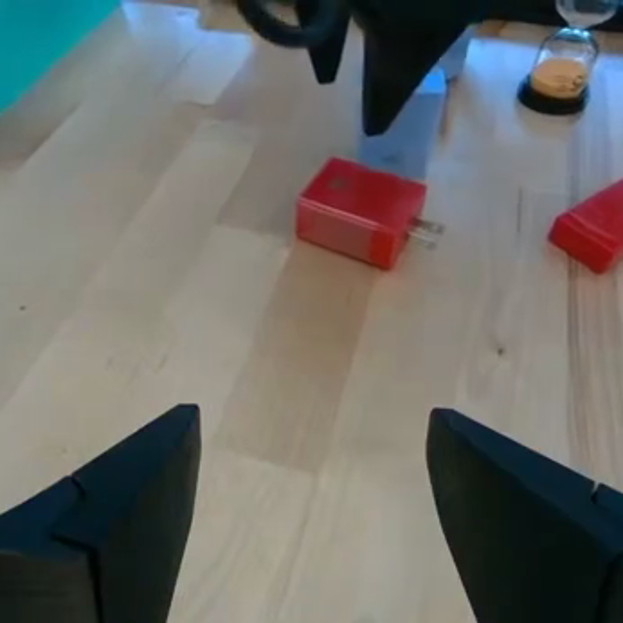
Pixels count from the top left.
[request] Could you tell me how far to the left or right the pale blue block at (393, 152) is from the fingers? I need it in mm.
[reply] 70 to the right
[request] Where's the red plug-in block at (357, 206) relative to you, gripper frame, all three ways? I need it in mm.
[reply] 40 to the right / 13 up / 204 forward
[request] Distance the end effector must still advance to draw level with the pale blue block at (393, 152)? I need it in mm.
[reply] 265
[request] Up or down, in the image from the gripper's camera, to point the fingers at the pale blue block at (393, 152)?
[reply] up
